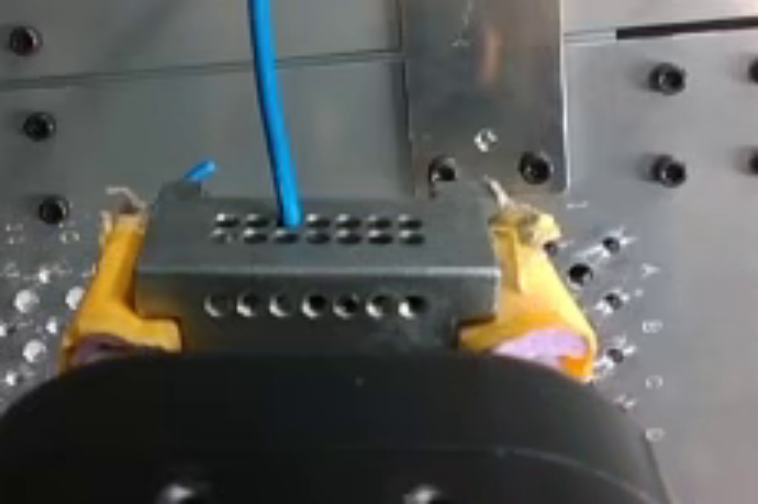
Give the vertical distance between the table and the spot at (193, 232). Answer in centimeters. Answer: 22.0
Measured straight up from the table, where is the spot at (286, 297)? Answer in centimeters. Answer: 22.6
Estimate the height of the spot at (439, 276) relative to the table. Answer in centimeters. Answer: 22.4
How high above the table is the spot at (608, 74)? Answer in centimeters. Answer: 0.0
